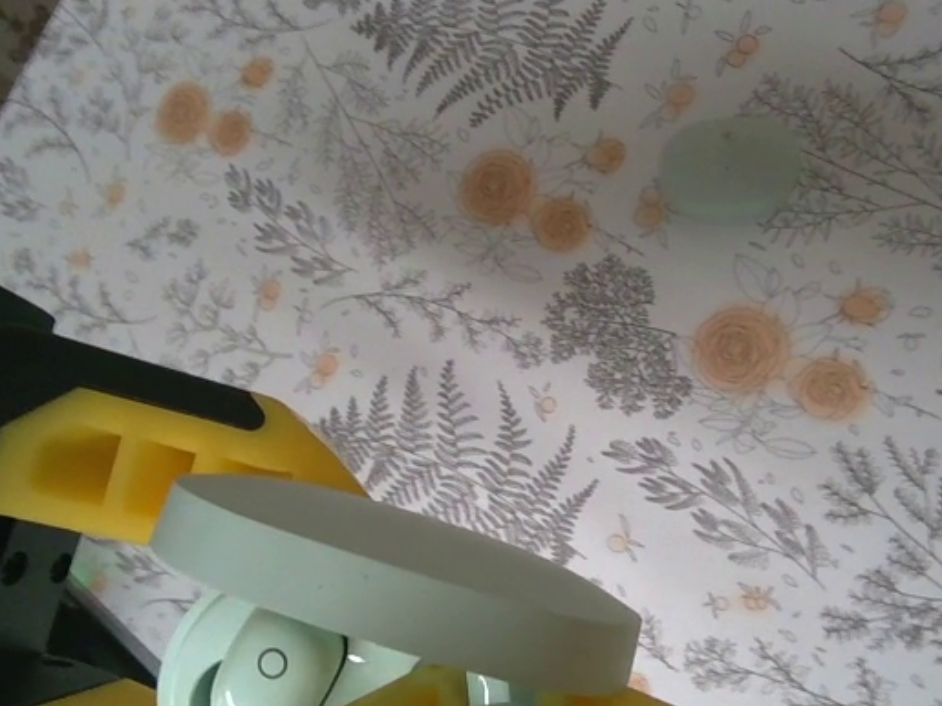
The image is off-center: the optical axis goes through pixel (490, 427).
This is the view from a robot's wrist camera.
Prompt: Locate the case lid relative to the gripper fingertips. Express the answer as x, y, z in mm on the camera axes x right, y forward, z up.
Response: (-15, -23, 22)

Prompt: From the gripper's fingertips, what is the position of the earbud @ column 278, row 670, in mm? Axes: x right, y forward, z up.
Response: (-30, 4, 2)

